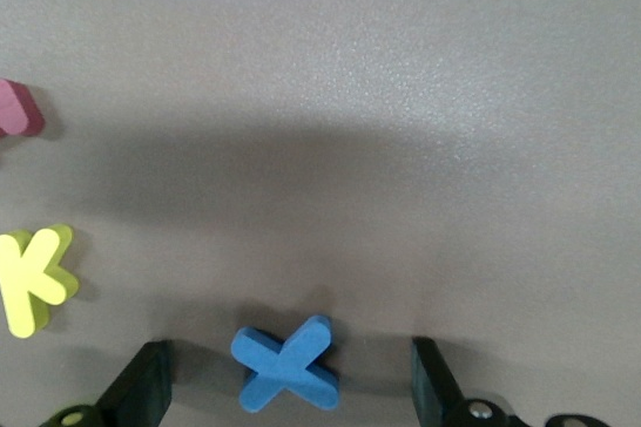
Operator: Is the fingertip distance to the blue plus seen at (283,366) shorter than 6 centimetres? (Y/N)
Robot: Y
